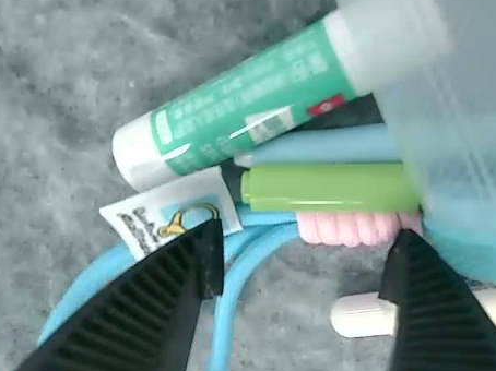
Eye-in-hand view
Give the true size of the glue stick along its longest axis. I need it in centimetres. Answer: 9.1 centimetres
Is the breadth of the glue stick smaller than 3 centimetres? Write 1 for yes and 0 for no. Answer: 1
Please give distance of the pouch located at (477, 60) from the glue stick located at (270, 105). I need it in centimetres. Answer: 5.0 centimetres
